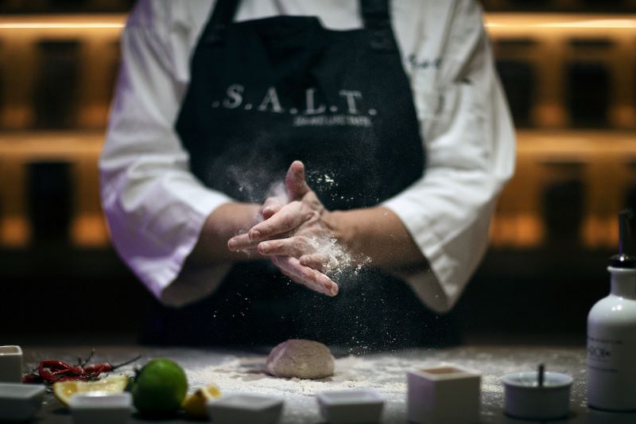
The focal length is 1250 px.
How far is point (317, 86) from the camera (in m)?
1.690
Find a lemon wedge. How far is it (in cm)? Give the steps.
Location: (89, 386)
Endpoints: (53, 392), (127, 382)
Apparent size = √((127 - 53)² + (392 - 382)²) = 75 px
Real size ≈ 7.7 cm
Depth = focal length × real size / apparent size = 1250 × 7.7 / 75 = 128.3 cm
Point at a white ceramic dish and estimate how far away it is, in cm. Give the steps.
Location: (245, 409)
Endpoints: (207, 410), (282, 408)
Apparent size = √((282 - 207)² + (410 - 408)²) = 75 px
Real size ≈ 7.0 cm
Depth = focal length × real size / apparent size = 1250 × 7.0 / 75 = 116.7 cm
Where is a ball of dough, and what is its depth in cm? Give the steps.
Location: (300, 359)
Endpoints: (267, 359), (333, 360)
Apparent size = √((333 - 267)² + (360 - 359)²) = 66 px
Real size ≈ 7.7 cm
Depth = focal length × real size / apparent size = 1250 × 7.7 / 66 = 145.8 cm
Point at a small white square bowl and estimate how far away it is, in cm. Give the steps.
Location: (350, 406)
Endpoints: (318, 405), (383, 406)
Apparent size = √((383 - 318)² + (406 - 405)²) = 65 px
Real size ≈ 6.2 cm
Depth = focal length × real size / apparent size = 1250 × 6.2 / 65 = 119.2 cm
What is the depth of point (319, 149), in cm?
164.1
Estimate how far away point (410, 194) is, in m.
1.676
